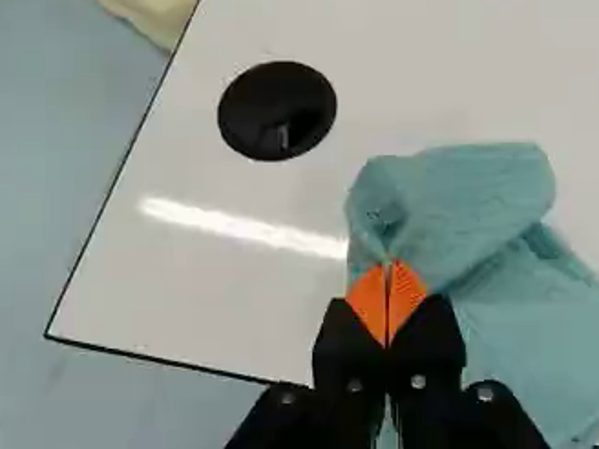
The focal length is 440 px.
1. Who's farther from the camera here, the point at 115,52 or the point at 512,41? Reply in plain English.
That's the point at 115,52.
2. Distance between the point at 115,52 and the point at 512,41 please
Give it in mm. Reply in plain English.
Roughly 1341 mm in a straight line.
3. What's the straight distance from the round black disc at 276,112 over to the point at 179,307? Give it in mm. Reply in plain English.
Around 152 mm.
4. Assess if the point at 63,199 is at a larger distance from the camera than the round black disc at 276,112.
Yes
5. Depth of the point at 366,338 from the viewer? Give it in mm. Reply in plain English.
I'd say 131 mm.
